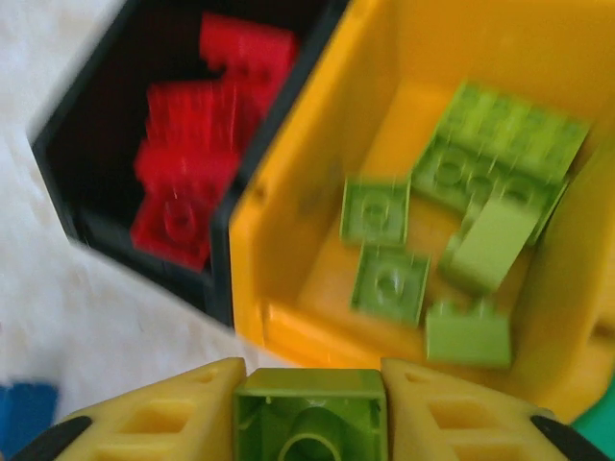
1. Robot, how far forward along the gripper's pointing direction is the glossy orange-yellow open-top plastic bin located at <288, 240> from your fingertips? (in centimetres) No need to be exact. Number only.
8
2. How far left or right of the fingertips is the lime bricks located at <389, 279>? (in centimetres) No need to be exact. Number only. Use signs: + is right.
4
3. The lime bricks located at <389, 279> — how far ahead of the fingertips along the approach axis? (in centimetres) No need to be exact. Number only.
8
4. How far are the tips of the gripper jaws from the lime-green studded plastic brick located at <309, 427>? (in centimetres) No need to be exact. Number only.
2
